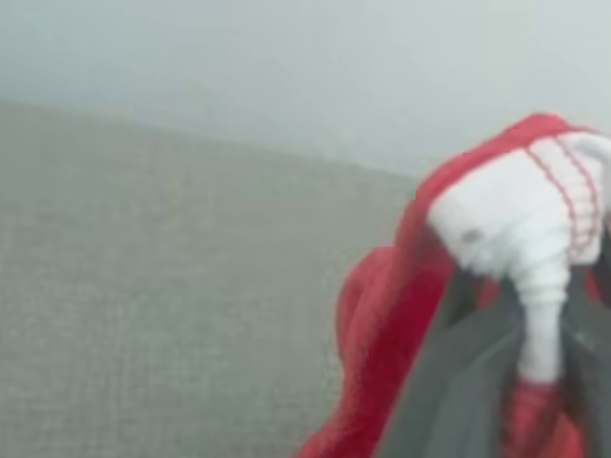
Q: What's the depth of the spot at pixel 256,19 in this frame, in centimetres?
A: The spot at pixel 256,19 sits about 59.0 centimetres away.
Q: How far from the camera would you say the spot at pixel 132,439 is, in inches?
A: I'd say 10.2 inches.
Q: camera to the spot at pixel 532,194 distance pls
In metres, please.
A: It's 0.085 metres away.
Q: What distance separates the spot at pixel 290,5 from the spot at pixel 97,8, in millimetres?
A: Somewhere around 138 millimetres.
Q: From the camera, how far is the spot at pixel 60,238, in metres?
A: I'd say 0.330 metres.
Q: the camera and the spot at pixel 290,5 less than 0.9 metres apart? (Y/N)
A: Y
